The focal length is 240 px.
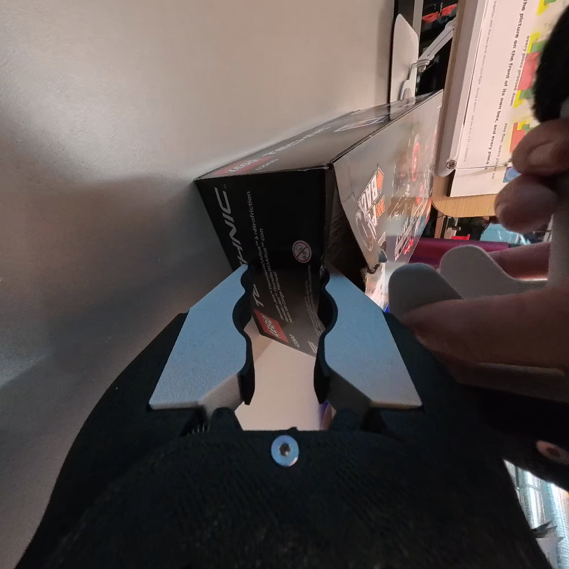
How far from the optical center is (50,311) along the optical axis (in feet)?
0.336

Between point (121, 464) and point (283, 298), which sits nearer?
point (121, 464)

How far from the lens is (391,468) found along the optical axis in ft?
0.155

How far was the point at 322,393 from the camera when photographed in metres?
0.076

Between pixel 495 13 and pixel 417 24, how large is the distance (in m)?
0.216

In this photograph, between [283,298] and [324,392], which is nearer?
[324,392]

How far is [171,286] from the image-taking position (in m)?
0.144

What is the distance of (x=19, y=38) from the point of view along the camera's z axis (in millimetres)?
83

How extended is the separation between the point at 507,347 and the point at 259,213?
0.354 feet

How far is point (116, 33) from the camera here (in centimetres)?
10.4

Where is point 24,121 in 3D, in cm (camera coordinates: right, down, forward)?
(-9.6, -6.0, 8.8)

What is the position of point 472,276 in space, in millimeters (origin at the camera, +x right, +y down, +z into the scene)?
(95, -4, 121)

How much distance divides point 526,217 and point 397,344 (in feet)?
0.211

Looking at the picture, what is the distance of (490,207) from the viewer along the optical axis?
0.360 metres

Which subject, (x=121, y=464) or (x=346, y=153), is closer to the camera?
(x=121, y=464)

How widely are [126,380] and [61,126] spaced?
0.105 metres

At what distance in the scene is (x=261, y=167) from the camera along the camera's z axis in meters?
0.118
